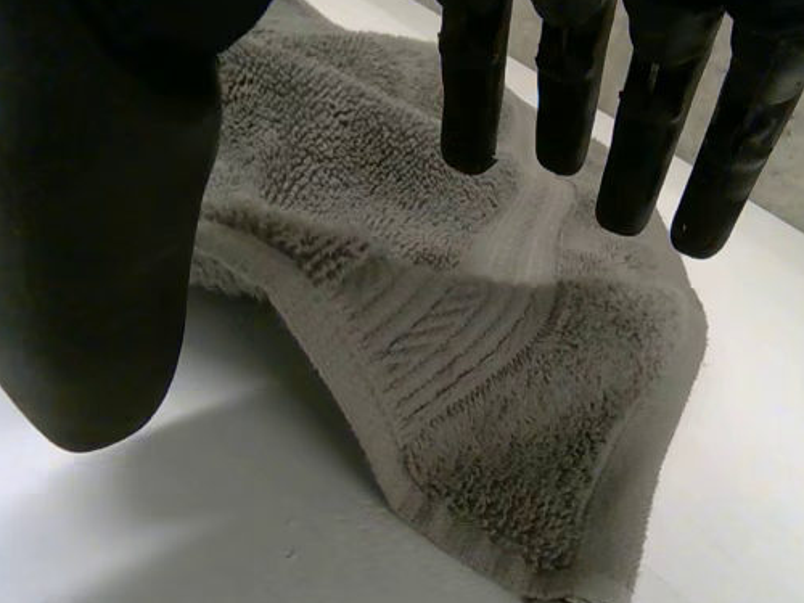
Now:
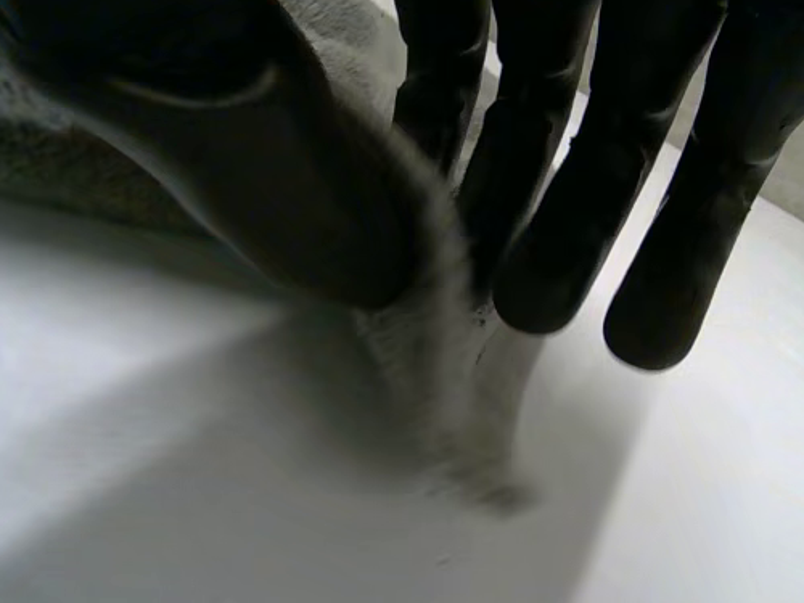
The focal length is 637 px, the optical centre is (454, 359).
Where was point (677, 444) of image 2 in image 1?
out of view
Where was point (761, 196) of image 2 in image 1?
out of view
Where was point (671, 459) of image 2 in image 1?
out of view
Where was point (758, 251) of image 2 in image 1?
out of view
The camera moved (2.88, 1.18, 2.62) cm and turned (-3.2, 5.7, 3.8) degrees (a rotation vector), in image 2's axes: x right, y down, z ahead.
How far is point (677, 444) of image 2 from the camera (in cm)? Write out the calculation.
Same point in image 1: out of view, so can't triangulate
Estimated depth ~ 17.9 cm
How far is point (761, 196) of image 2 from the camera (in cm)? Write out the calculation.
Same point in image 1: out of view, so can't triangulate
Estimated depth ~ 57.3 cm
